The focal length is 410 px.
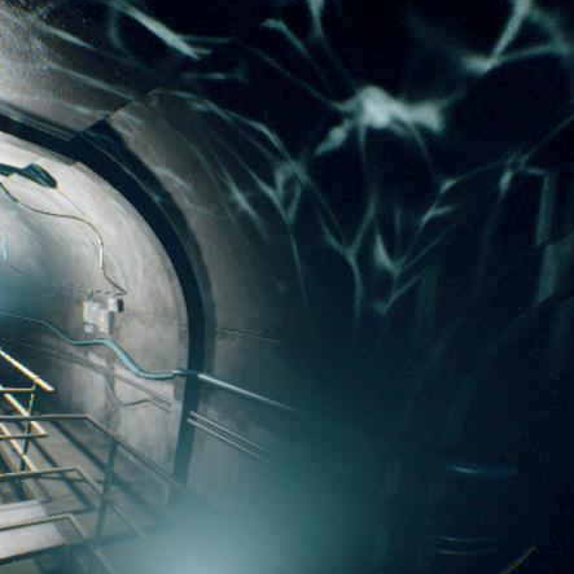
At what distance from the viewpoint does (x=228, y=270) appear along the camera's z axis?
4.55 metres

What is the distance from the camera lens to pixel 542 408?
274 cm

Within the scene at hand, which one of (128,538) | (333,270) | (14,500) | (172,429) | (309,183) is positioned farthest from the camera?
(14,500)

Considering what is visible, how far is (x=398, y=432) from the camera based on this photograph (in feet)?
10.0

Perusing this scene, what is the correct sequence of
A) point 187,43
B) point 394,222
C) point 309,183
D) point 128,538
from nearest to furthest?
point 187,43 → point 394,222 → point 309,183 → point 128,538

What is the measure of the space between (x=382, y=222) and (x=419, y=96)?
34.5 inches

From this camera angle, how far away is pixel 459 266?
2.94 metres

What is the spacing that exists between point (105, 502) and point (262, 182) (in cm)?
296

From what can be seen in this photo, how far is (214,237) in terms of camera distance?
444 centimetres

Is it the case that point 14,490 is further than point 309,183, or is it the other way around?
point 14,490

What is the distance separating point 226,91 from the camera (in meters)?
2.80

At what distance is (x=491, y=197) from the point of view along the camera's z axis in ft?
8.93

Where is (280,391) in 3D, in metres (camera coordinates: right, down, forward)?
(-0.06, 1.07, 4.14)

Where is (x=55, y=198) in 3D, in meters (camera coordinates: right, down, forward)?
(-3.36, -1.25, 6.54)

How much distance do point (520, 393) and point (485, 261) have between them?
3.35 ft

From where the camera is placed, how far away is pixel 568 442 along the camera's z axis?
2.58 meters

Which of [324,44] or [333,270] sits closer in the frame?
[324,44]

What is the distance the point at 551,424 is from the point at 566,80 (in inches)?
83.6

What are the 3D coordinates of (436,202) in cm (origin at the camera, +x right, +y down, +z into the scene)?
(94, -52, 259)

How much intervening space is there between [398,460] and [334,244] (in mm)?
1795

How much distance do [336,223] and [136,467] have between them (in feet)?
16.3

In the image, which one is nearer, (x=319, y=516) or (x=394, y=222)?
(x=394, y=222)

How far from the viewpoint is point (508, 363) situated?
2.97 m
